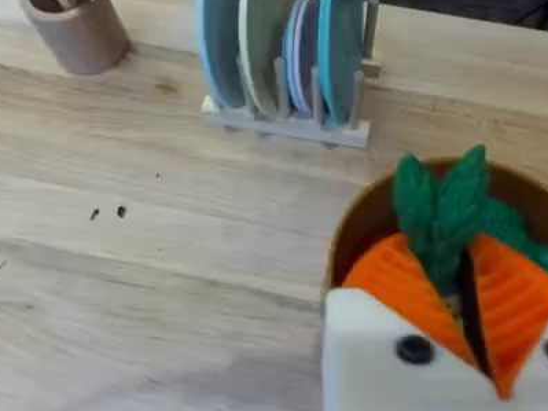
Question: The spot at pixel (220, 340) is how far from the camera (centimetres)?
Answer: 32.5 cm

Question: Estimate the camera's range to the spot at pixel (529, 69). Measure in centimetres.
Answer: 40.0 cm

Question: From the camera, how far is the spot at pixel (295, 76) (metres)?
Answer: 0.331 m

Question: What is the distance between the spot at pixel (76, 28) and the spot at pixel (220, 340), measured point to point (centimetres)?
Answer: 24.8 cm

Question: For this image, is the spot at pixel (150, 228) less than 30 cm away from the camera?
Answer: no

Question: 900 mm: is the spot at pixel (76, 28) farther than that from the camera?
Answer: no

